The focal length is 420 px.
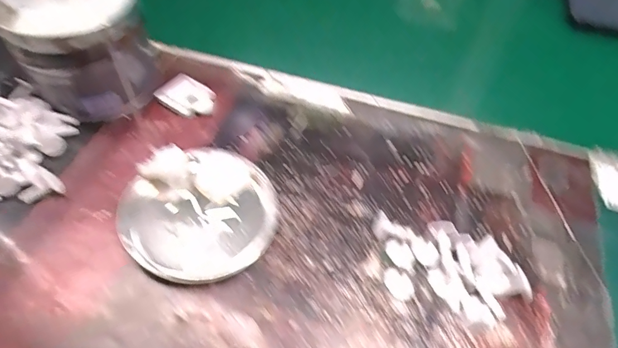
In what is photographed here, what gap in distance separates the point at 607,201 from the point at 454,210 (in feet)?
0.496

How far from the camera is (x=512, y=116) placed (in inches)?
37.75

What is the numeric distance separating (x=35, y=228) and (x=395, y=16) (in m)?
0.743

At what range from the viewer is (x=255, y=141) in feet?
1.406

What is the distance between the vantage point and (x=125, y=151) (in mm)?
434

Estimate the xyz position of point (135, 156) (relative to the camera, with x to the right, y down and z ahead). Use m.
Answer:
(-0.180, -0.018, 0.438)

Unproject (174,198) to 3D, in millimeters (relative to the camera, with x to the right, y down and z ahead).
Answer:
(-125, 22, 394)

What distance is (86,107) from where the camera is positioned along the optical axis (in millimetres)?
429

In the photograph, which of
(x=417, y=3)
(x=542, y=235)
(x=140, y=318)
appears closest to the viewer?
(x=140, y=318)

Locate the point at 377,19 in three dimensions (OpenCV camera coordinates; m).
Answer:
(0.138, -0.309, 0.858)

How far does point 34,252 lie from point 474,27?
84.1 centimetres

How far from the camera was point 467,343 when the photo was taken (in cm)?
31.6

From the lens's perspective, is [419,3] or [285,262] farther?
[419,3]

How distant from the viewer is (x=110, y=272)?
341 mm

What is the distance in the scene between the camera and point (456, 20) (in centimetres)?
86.2

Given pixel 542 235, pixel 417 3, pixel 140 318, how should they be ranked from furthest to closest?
1. pixel 417 3
2. pixel 542 235
3. pixel 140 318

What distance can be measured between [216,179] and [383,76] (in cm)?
66.6

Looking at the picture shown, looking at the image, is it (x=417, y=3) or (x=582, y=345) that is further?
(x=417, y=3)

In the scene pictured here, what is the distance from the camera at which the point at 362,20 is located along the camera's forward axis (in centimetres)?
85.4

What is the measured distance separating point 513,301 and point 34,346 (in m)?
0.364

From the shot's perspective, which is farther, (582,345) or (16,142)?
(16,142)

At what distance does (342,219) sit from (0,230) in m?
0.303

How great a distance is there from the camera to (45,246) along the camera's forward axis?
1.165ft
